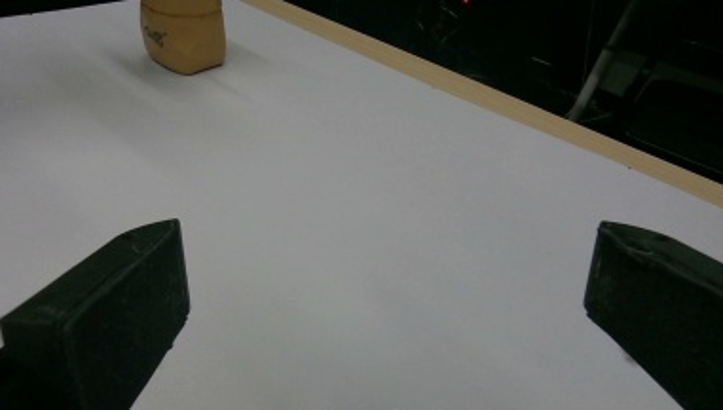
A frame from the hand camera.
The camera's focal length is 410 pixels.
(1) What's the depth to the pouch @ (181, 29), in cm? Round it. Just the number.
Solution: 37
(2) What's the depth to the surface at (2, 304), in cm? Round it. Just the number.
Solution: 20
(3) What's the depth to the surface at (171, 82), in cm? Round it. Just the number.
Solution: 39
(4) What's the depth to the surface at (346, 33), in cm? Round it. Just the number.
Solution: 59
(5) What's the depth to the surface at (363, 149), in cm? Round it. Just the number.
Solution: 34
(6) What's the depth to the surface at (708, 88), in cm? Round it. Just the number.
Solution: 120
